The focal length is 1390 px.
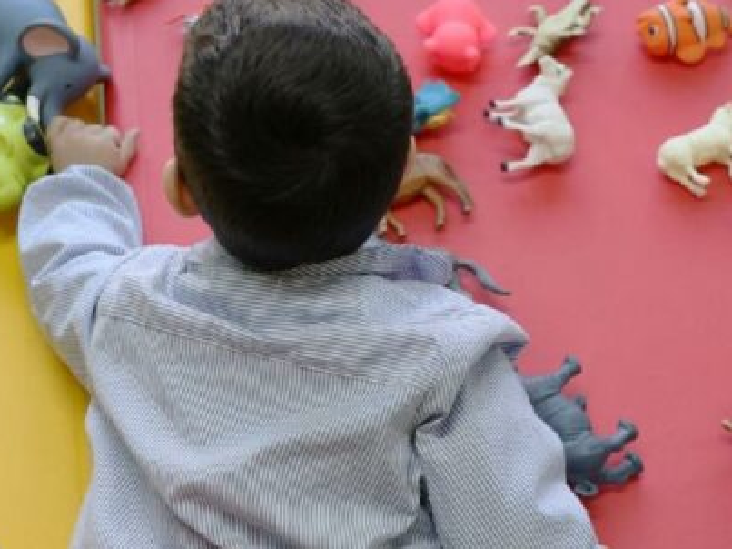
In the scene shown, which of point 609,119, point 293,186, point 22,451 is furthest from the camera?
point 609,119

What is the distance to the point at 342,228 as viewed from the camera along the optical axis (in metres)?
0.93

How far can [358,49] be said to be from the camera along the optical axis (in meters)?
0.91

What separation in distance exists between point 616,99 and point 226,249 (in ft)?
1.81

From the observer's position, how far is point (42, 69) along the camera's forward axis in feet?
4.21

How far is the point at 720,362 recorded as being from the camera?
1.19 meters

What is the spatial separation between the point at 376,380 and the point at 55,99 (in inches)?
20.5

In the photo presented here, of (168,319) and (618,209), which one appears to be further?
(618,209)

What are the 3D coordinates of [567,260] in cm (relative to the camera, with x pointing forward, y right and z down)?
(125, 18, -1)

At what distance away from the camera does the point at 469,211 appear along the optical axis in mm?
1273

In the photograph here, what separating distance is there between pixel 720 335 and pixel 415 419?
15.3 inches

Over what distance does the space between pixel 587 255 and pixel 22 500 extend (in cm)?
54

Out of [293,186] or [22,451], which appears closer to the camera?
[293,186]

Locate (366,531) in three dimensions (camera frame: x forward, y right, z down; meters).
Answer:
(0.91, 0.00, 0.17)

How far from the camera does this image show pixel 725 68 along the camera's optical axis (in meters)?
1.40

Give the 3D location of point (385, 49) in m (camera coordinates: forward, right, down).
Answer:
(0.94, 0.01, -0.15)

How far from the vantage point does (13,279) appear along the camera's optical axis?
4.02 ft

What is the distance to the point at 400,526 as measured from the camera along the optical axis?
3.05 feet

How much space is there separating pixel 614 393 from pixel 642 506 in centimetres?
11

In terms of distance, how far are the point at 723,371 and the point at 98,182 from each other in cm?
56

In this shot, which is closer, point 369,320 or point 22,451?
point 369,320

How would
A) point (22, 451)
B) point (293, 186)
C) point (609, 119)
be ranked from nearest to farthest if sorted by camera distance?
point (293, 186)
point (22, 451)
point (609, 119)

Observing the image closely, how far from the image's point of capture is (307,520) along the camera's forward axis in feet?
2.97
